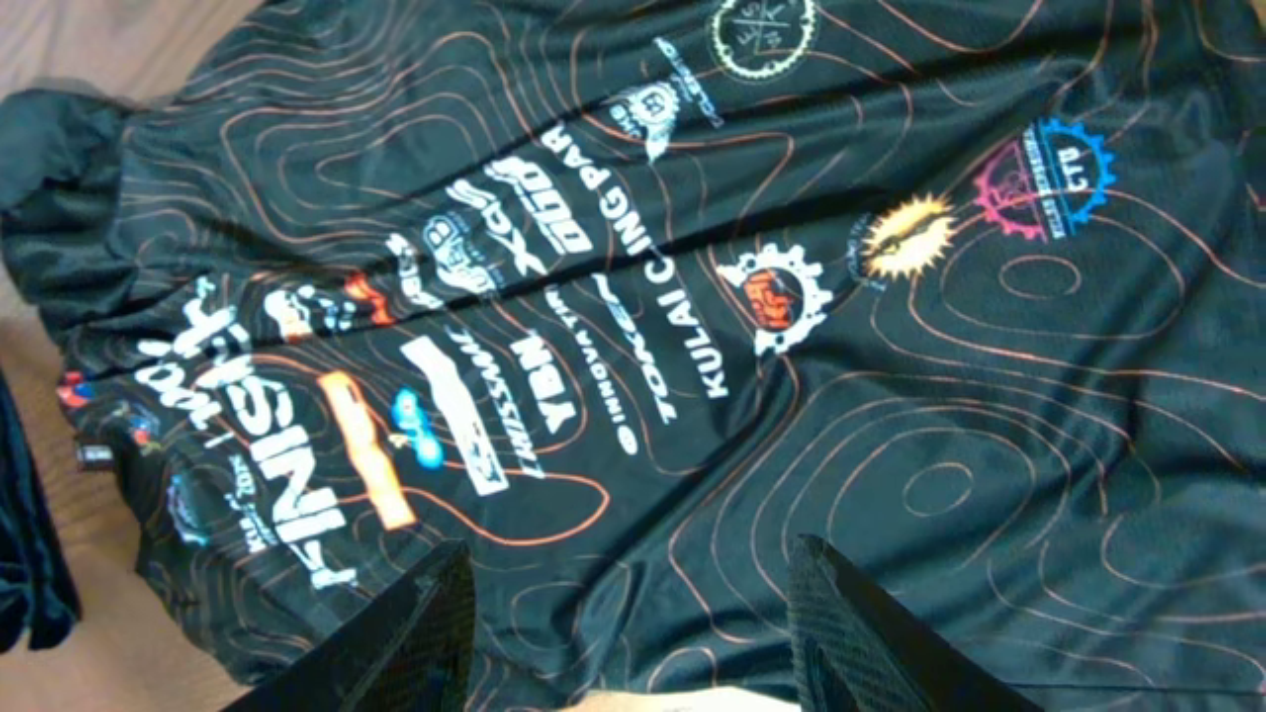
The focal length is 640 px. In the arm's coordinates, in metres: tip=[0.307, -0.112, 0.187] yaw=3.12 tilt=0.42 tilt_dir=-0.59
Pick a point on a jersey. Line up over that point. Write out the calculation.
Jersey: pixel (693, 297)
Going straight down, the gripper lands at: (792, 345)
Offset right in the image ≈ -0.044 m
Offset up in the image ≈ 0.019 m
Image right, in the arm's axes = (cos(yaw), sin(yaw)) = (cos(3.12), sin(3.12)) = (-1.000, 0.022)
Image up, in the arm's axes = (-sin(yaw), cos(yaw)) = (-0.022, -1.000)
Move = offset right × image right + offset up × image up = -0.044 × (-1.000, 0.022) + 0.019 × (-0.022, -1.000) = (0.044, -0.020) m
New position = tip + move = (0.307, -0.112) + (0.044, -0.020) = (0.351, -0.132) m
Distance to move = √(0.044² + (-0.020)²) = 0.048 m
Lined up already (within 0.02 m)? 0.048 ≥ 0.02, so no
